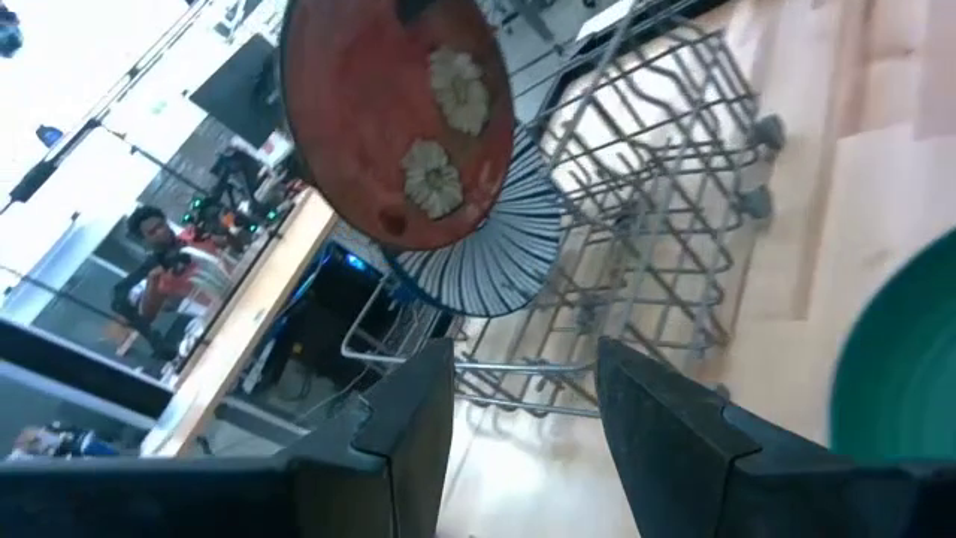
Query: The red plate at x=363, y=109 sits on which side of the fingers, left or right? Format: JSON
Result: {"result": "left"}
Query: offset fingertips→the green plate at x=894, y=381, gripper frame, all three axes
Give it in millimeters. Format: JSON Count right and up and forward as positive.
Result: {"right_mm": 193, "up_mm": -76, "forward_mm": 109}
Query: Quick check: fingertips to the red plate at x=363, y=109, along the approach axis, how far? Give it in millimeters. Format: JSON
Result: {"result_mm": 238}
